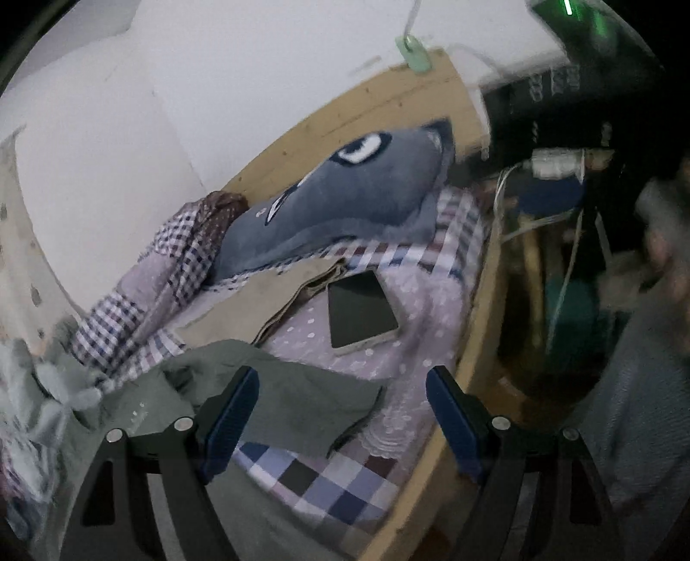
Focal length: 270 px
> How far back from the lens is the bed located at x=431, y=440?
roughly 219 millimeters
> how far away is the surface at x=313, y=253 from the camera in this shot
roughly 604 millimeters
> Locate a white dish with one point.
not found
